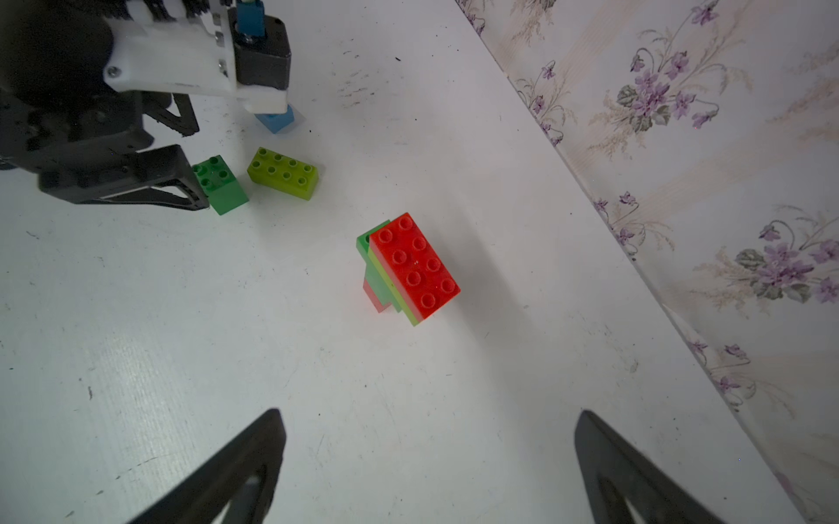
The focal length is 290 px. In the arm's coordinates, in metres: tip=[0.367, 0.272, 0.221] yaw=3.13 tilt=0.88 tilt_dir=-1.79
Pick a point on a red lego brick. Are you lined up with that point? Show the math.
Red lego brick: pixel (426, 286)
Going straight down, the gripper lands at: (370, 402)
Error right in the image ≈ 0.020 m
Error up in the image ≈ 0.070 m
Image right, in the arm's axes = (cos(yaw), sin(yaw)) = (cos(3.13), sin(3.13)) = (-1.000, 0.012)
Image up, in the arm's axes = (-sin(yaw), cos(yaw)) = (-0.012, -1.000)
Move = error right * image right + error up * image up = 0.020 * (-1.000, 0.012) + 0.070 * (-0.012, -1.000) = (-0.021, -0.070) m
Target = tip + move = (0.367, 0.272) + (-0.021, -0.070) = (0.346, 0.202) m
Distance to move = sqrt((-0.021)^2 + (-0.070)^2) = 0.073 m
Lined up (within 0.02 m)? 0.073 >= 0.02, so no
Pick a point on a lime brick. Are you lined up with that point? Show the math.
Lime brick: pixel (275, 170)
Going straight down, the gripper lands at: (370, 402)
Error right in the image ≈ -0.120 m
Error up in the image ≈ 0.214 m
Image right, in the arm's axes = (cos(yaw), sin(yaw)) = (cos(3.13), sin(3.13)) = (-1.000, 0.012)
Image up, in the arm's axes = (-sin(yaw), cos(yaw)) = (-0.012, -1.000)
Move = error right * image right + error up * image up = -0.120 * (-1.000, 0.012) + 0.214 * (-0.012, -1.000) = (0.117, -0.215) m
Target = tip + move = (0.367, 0.272) + (0.117, -0.215) = (0.484, 0.057) m
Distance to move = sqrt(0.117^2 + (-0.215)^2) = 0.245 m
Lined up (within 0.02 m)? 0.245 >= 0.02, so no
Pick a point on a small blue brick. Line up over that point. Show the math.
Small blue brick: pixel (275, 122)
Going straight down, the gripper lands at: (370, 402)
Error right in the image ≈ -0.134 m
Error up in the image ≈ 0.279 m
Image right, in the arm's axes = (cos(yaw), sin(yaw)) = (cos(3.13), sin(3.13)) = (-1.000, 0.012)
Image up, in the arm's axes = (-sin(yaw), cos(yaw)) = (-0.012, -1.000)
Move = error right * image right + error up * image up = -0.134 * (-1.000, 0.012) + 0.279 * (-0.012, -1.000) = (0.131, -0.281) m
Target = tip + move = (0.367, 0.272) + (0.131, -0.281) = (0.498, -0.009) m
Distance to move = sqrt(0.131^2 + (-0.281)^2) = 0.310 m
Lined up already (within 0.02 m)? 0.310 >= 0.02, so no
